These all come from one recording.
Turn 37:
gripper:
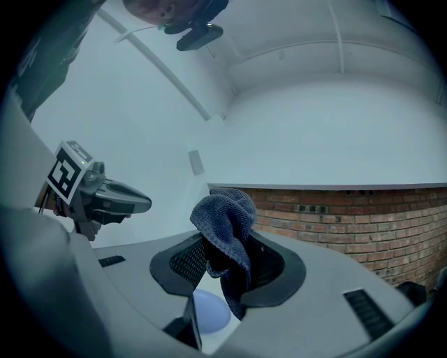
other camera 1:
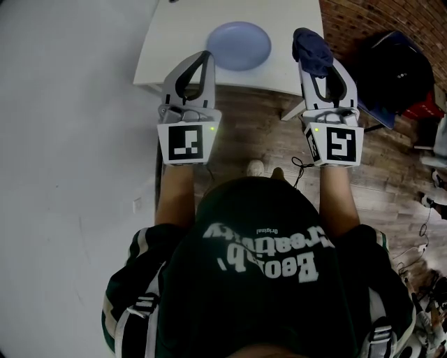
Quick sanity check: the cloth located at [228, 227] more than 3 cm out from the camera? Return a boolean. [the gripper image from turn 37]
True
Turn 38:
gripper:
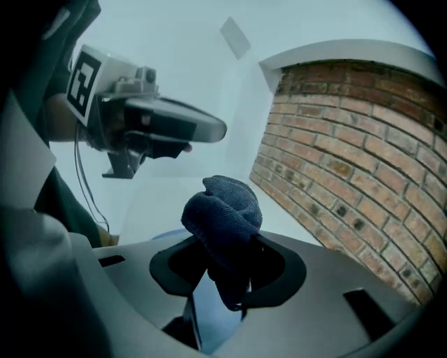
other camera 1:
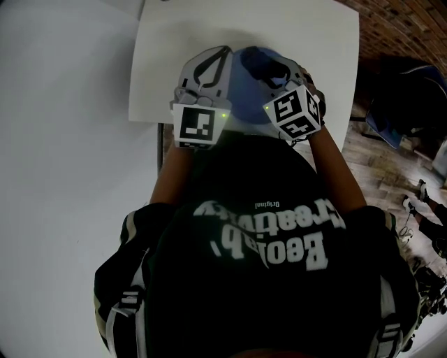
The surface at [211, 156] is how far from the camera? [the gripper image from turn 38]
Approximately 53 cm.
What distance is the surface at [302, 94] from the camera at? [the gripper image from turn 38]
Roughly 35 cm from the viewpoint.
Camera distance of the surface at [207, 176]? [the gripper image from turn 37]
Roughly 97 cm.
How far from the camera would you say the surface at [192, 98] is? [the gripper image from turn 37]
92 cm, roughly.
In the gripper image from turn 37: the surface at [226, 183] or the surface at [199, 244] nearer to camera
The closer one is the surface at [199, 244].
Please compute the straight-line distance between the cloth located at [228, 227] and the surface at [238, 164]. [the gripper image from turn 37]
Close to 79 cm.
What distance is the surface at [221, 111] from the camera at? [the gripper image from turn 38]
Roughly 46 cm.
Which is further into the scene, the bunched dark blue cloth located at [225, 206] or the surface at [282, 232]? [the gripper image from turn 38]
The surface at [282, 232], it's more distant.
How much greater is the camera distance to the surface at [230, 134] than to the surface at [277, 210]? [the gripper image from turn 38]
8 cm behind.
